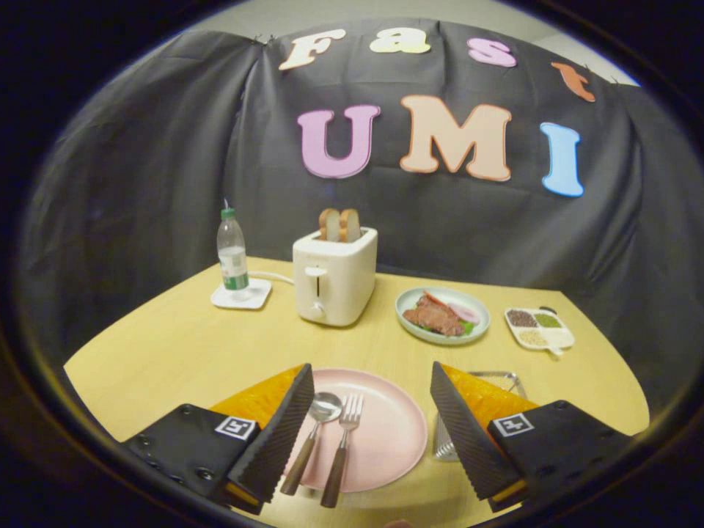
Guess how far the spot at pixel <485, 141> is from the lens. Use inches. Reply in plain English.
About 21.2in from the camera.

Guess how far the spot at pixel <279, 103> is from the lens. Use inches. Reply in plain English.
About 26.5in from the camera.

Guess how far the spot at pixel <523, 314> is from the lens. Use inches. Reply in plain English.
About 16.6in from the camera.

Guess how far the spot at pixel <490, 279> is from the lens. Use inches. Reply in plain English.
About 27.2in from the camera.

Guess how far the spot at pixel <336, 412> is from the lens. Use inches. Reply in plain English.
About 9.5in from the camera.

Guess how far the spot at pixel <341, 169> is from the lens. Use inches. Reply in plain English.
About 28.1in from the camera.

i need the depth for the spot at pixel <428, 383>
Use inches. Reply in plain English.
11.9in or so.

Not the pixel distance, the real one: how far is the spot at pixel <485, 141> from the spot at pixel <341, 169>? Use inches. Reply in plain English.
approx 18.1in

